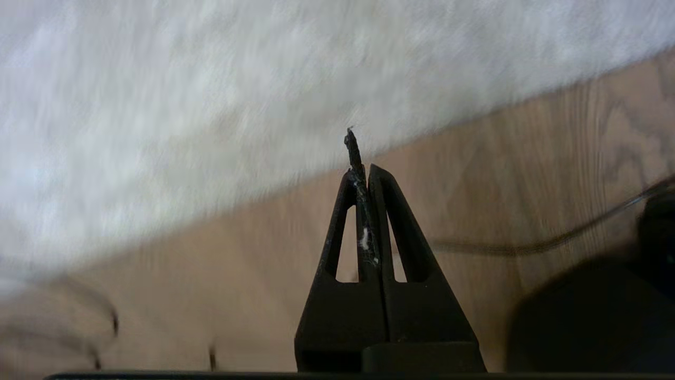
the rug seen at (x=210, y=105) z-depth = 0.41 metres
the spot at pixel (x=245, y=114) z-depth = 0.41 metres
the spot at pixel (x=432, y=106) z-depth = 0.40 metres
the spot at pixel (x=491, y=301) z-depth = 0.58 metres
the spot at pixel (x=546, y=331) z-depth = 0.53 metres
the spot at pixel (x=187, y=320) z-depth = 0.64 metres
